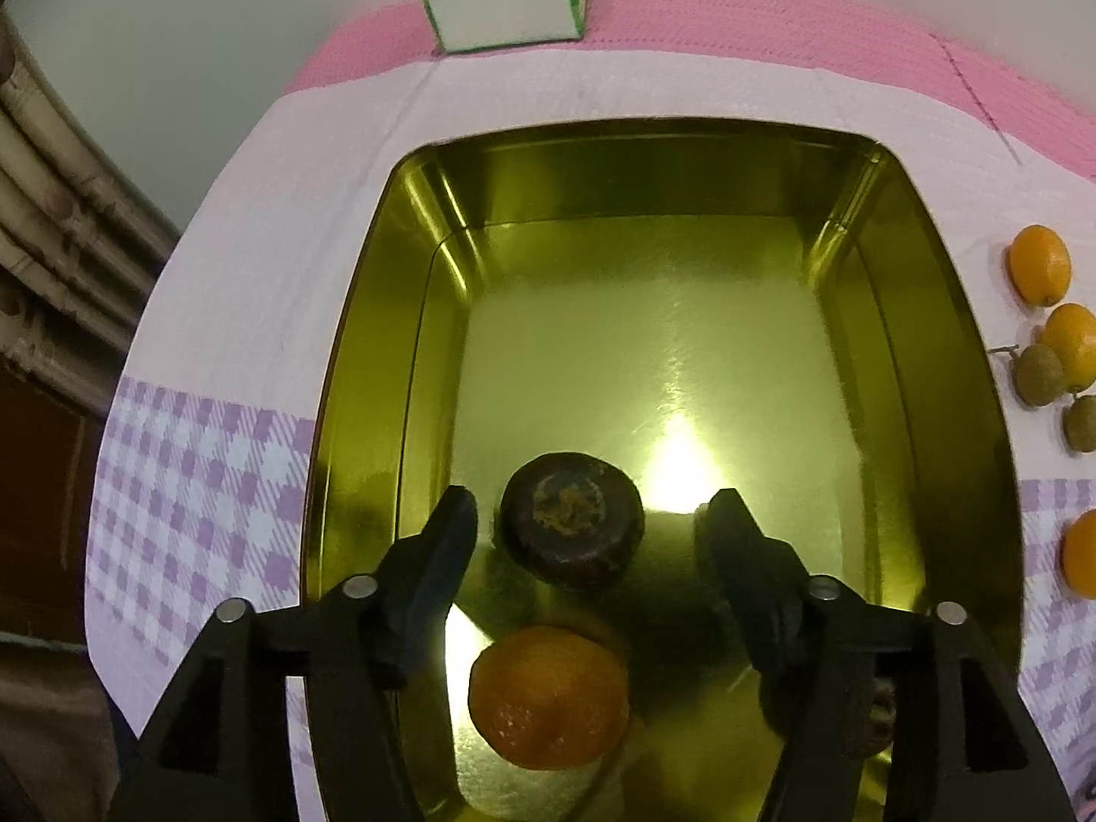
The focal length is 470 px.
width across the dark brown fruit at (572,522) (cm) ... 3.7
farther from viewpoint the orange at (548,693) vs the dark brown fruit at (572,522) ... dark brown fruit
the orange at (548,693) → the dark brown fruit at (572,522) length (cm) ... 4.3
